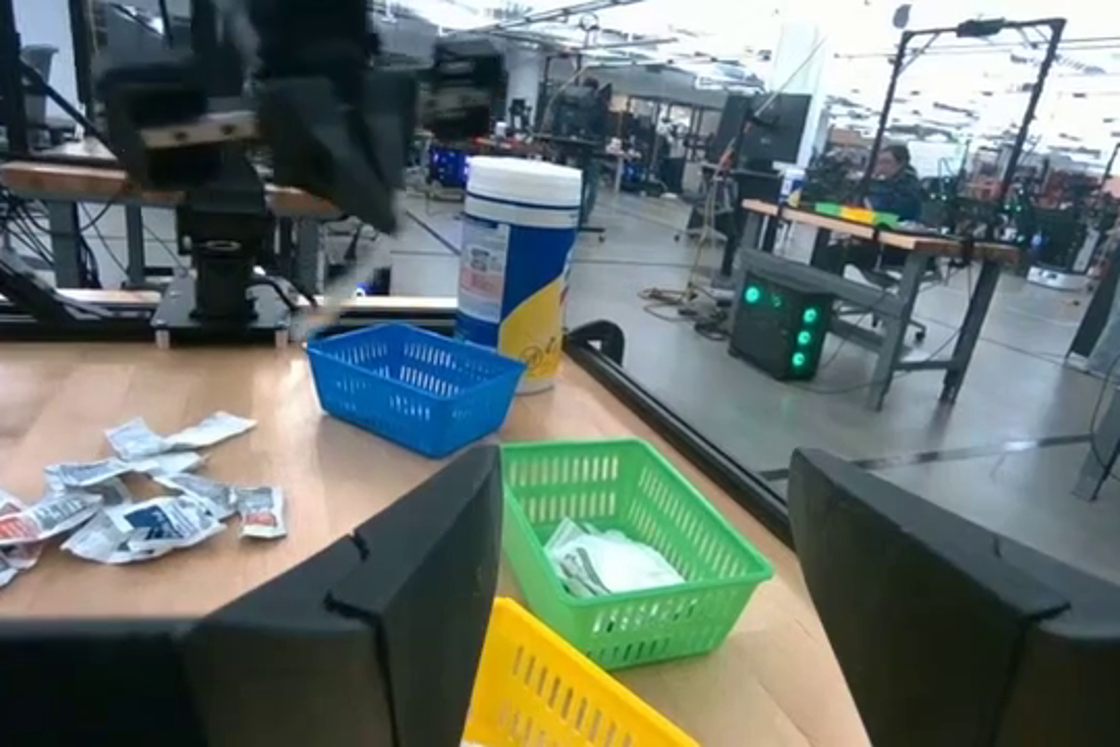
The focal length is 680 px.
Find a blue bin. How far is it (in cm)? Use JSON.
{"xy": [417, 405], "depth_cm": 51.1}
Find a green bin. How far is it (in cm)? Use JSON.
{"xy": [606, 484], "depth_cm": 45.3}
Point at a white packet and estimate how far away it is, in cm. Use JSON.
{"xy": [262, 505], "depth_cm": 43.1}
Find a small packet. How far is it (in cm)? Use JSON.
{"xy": [131, 438], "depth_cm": 49.0}
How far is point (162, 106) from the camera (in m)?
0.29
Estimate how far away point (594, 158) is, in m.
4.42
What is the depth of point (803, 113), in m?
3.48
